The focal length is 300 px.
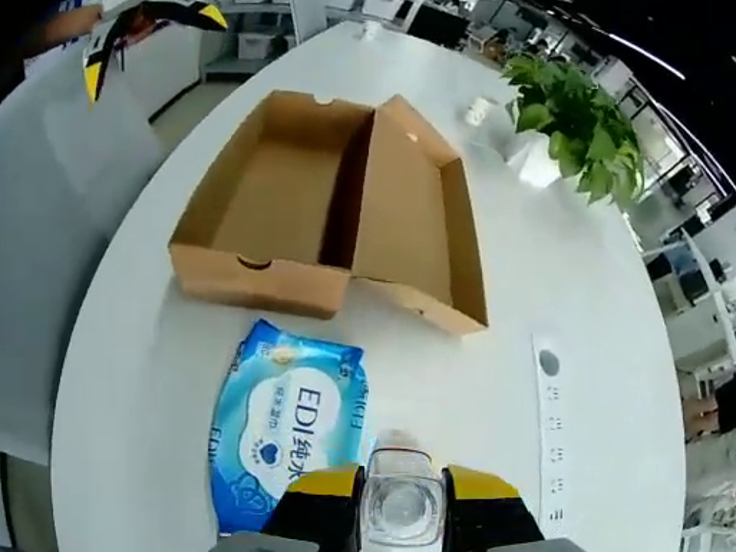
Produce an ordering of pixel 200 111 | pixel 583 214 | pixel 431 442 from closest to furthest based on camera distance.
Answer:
pixel 431 442, pixel 583 214, pixel 200 111

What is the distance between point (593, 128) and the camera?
1.302 ft

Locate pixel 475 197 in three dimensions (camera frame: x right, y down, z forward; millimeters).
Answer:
(181, -142, 491)

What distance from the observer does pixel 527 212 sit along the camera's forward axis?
52.4 centimetres

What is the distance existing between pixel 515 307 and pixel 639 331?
420mm

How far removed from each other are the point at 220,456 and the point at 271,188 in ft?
1.03

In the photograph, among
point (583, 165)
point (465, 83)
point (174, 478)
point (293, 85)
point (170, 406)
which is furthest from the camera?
point (465, 83)

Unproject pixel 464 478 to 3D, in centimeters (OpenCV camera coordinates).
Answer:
(3.1, 6.7, 8.2)

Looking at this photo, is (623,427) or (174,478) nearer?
(174,478)

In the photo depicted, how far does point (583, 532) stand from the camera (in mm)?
219

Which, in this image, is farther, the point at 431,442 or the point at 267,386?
the point at 431,442

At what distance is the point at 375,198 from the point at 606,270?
585 millimetres

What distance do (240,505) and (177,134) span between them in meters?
2.15

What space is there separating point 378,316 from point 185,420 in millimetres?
222

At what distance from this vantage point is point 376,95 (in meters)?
0.61

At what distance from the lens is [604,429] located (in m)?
0.32

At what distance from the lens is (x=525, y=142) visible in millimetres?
537

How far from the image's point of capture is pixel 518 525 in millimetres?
50

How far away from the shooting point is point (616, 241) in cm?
64.7

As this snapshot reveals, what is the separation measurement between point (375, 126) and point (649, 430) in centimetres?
72.2

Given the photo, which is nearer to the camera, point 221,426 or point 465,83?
point 221,426

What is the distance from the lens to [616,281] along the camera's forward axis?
533 millimetres

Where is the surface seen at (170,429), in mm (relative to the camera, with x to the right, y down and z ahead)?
(-184, 126, 205)
